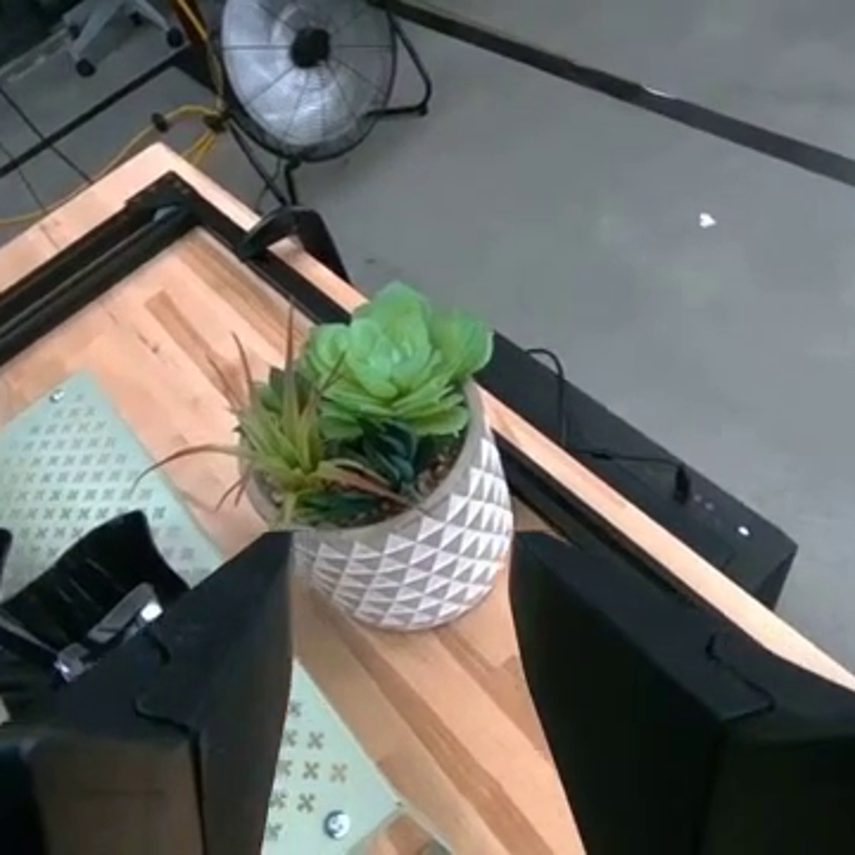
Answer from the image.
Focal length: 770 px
- fingertip distance (the small green potted plant): 9.7 in
